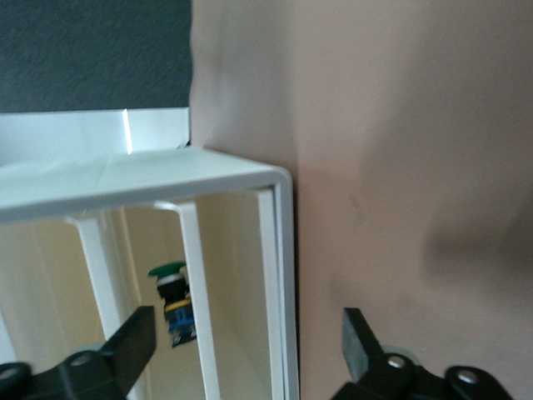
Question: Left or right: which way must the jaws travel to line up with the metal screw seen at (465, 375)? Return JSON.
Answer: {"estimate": "right"}

